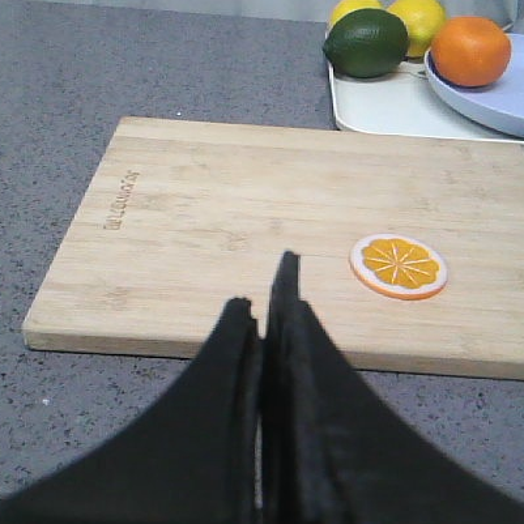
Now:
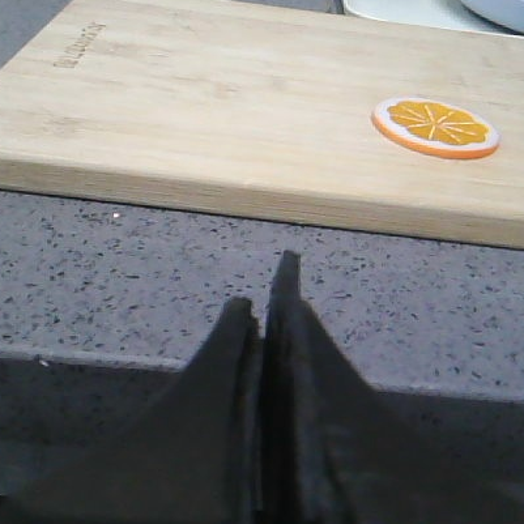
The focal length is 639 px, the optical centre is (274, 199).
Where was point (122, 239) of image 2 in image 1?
hidden
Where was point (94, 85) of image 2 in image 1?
[136, 247]
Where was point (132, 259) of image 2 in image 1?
hidden
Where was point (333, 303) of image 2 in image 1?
hidden
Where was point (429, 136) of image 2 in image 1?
[392, 279]
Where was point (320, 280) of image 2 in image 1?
hidden
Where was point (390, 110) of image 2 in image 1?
[363, 252]
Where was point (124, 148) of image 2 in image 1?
[163, 314]
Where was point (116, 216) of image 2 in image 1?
[160, 370]
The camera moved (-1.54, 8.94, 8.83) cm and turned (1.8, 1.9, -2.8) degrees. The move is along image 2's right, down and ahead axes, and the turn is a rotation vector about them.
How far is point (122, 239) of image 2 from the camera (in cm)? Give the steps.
Same point in image 1: hidden, so can't triangulate
Depth by eye ≈ 22.8 cm
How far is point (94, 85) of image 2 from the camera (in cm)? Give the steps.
Same point in image 1: (136, 247)
Lens distortion: small
With the camera's turn undone = (136, 247) rotated by (-1.8, -1.9, 2.8) degrees = (111, 260)
Parallax in y = 260 − 85 = 175 px
Pixels from centre = 260 − 199 = 61 px
Depth = (focal length × move down − pixels from centre × move ahead) ÷ parallax = (639 × 8.94 − 61 × 8.83) ÷ 175 = (5712.66 − 538.63) ÷ 175 = 5174.03 ÷ 175 = 29.6 cm
